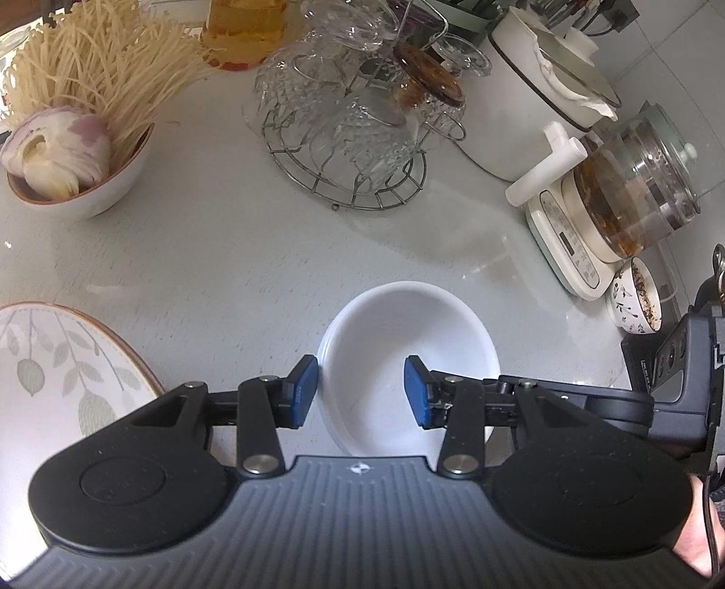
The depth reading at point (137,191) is 8.5 inches.
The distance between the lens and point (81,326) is 5.3 inches.
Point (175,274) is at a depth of 8.3 inches.
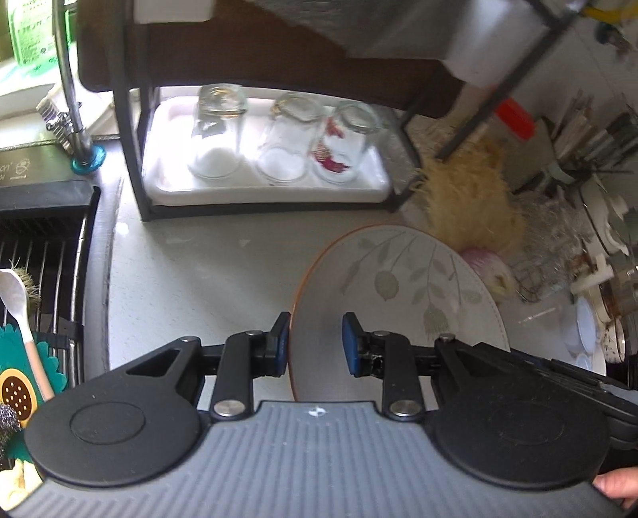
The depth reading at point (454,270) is 8.7 inches.
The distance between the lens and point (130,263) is 9.1 inches.
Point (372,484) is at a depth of 1.5 inches.
